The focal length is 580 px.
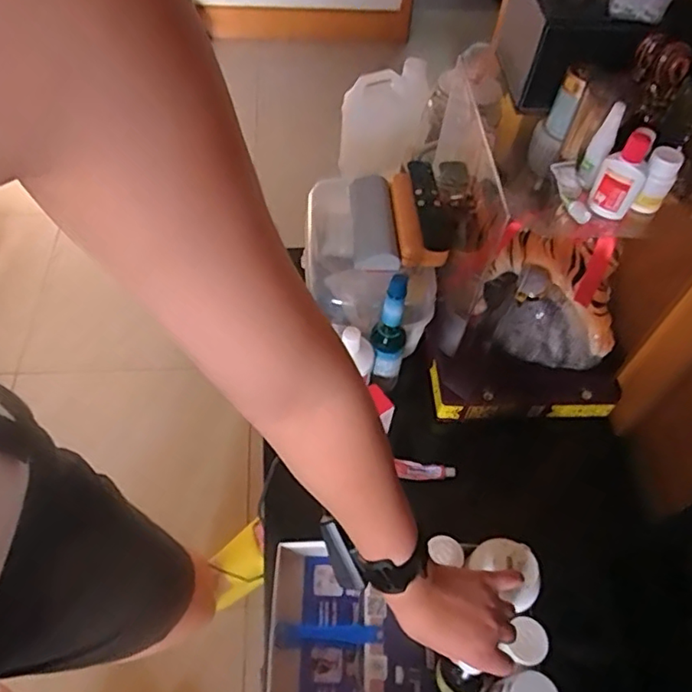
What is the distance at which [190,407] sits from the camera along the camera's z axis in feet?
4.442

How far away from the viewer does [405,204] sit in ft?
2.576

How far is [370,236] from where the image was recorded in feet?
2.501

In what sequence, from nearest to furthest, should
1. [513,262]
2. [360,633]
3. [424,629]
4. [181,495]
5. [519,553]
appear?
[424,629] → [519,553] → [360,633] → [513,262] → [181,495]

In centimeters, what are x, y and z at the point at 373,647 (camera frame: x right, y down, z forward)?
(3.1, 33.3, 64.3)

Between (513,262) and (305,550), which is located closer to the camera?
(305,550)

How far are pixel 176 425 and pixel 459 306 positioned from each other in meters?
0.785

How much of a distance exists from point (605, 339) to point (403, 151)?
48.3 centimetres

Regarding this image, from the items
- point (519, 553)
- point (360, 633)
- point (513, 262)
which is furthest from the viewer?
point (513, 262)

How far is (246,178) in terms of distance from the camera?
254 millimetres

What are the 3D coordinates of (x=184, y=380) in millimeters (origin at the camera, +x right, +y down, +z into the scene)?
(-380, 80, 1364)

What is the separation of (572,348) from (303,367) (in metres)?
0.537

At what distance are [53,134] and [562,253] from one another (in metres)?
0.627

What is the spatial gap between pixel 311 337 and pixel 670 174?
41.5 cm

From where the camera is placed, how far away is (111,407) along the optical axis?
1343mm

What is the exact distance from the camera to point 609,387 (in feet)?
2.582

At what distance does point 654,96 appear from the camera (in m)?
0.572

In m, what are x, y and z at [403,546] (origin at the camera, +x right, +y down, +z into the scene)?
(0.044, 0.153, 0.442)

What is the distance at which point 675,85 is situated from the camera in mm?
555

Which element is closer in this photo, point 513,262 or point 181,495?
point 513,262

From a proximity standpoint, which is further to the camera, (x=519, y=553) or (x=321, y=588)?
(x=321, y=588)

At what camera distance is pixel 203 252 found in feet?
0.833

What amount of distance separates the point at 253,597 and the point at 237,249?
106.7 centimetres
